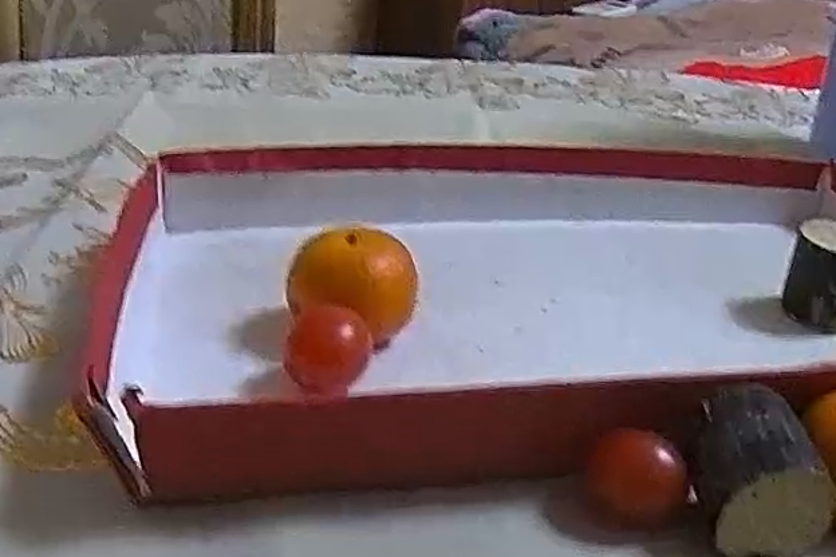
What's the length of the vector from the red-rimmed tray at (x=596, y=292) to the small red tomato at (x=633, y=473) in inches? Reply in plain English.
Taking depth into account, the red-rimmed tray at (x=596, y=292) and the small red tomato at (x=633, y=473) are 5.6 inches apart.
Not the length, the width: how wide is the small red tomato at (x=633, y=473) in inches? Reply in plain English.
A gripper closing on the small red tomato at (x=633, y=473) needs an opening of about 1.0 inches.
